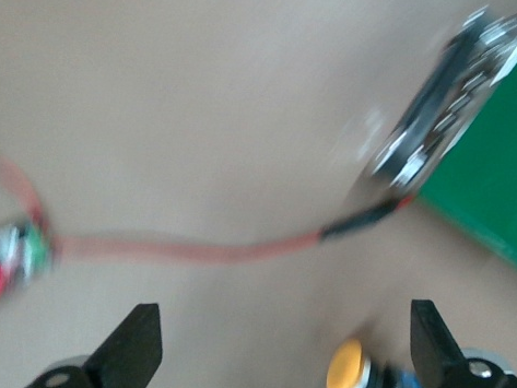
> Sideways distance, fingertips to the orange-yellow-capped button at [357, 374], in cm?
Close to 4.0 cm to the right.
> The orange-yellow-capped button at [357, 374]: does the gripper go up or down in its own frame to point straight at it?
Move down.
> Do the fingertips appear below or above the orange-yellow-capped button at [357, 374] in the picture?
In the picture, the fingertips are above the orange-yellow-capped button at [357, 374].
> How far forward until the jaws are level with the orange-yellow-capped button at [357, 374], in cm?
11.6 cm along the approach axis.
